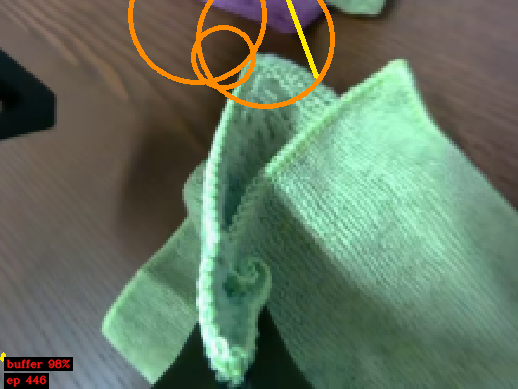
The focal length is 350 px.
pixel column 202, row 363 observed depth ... 0.059 meters
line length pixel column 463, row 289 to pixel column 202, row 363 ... 0.130 meters
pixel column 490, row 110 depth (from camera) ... 0.201 meters
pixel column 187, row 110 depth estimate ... 0.229 meters
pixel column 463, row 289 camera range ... 0.149 meters
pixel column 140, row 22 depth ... 0.271 meters
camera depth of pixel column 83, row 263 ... 0.195 meters
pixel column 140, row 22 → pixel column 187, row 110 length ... 0.102 meters
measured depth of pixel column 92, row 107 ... 0.242 meters
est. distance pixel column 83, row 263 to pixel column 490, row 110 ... 0.244 meters
